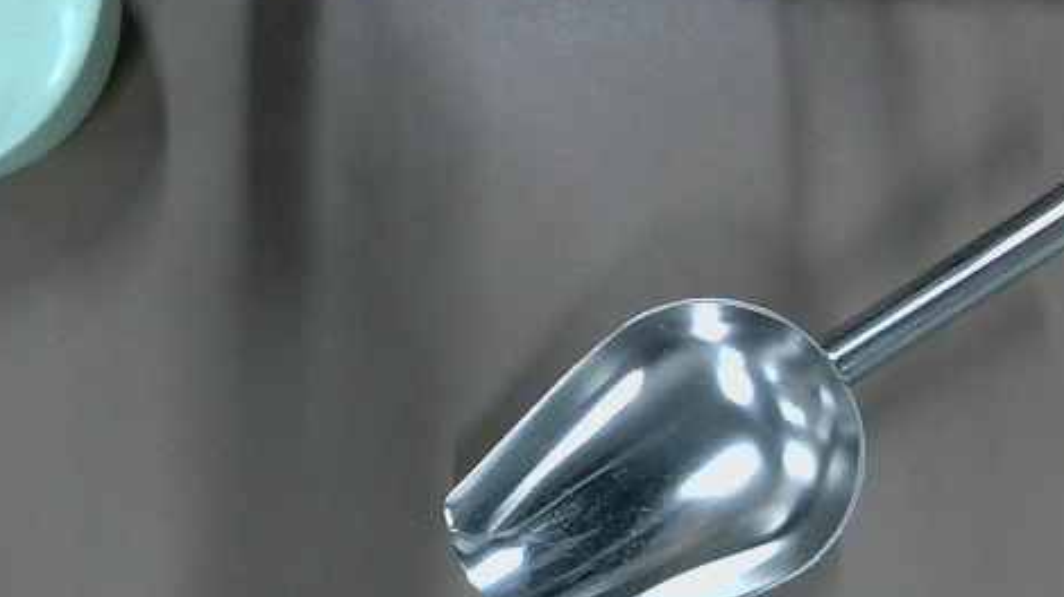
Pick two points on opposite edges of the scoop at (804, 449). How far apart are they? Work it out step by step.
True size ≈ 7.9 cm
Edges: (744, 304), (840, 534)
Apparent size = √((840 - 744)² + (534 - 304)²) = 249 px
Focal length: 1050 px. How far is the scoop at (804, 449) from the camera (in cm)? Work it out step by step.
Distance = focal length × true size / apparent size = 1050 × 7.9 / 249 = 33.3 cm
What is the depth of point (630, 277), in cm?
37.7
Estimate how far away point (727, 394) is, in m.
0.354
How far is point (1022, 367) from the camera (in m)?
0.374
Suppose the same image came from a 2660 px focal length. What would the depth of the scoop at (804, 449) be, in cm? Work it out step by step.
Distance = focal length × true size / apparent size = 2660 × 7.9 / 249 = 84.4 cm
